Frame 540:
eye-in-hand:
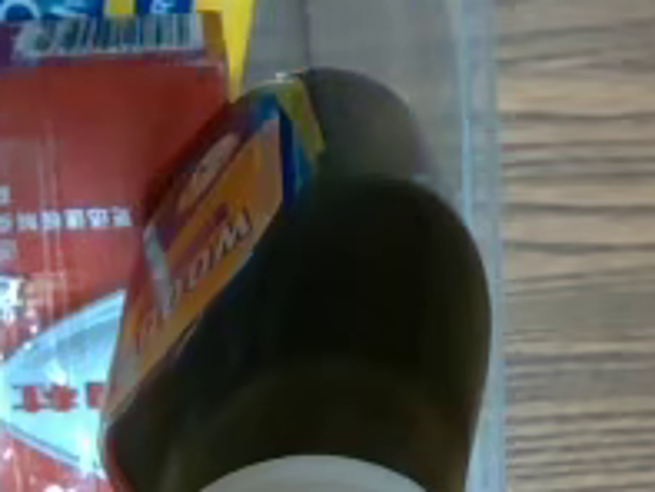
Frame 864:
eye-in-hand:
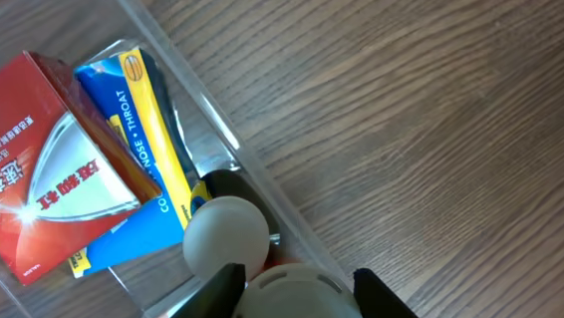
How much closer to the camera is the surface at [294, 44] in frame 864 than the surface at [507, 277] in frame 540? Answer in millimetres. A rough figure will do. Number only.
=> 37
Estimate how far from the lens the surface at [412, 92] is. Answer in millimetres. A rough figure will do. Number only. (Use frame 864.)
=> 233
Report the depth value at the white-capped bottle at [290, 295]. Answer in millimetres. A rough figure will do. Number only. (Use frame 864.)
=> 71
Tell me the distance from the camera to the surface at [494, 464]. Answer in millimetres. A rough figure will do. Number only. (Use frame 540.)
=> 278
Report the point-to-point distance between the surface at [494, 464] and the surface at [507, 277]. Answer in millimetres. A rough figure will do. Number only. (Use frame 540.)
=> 49
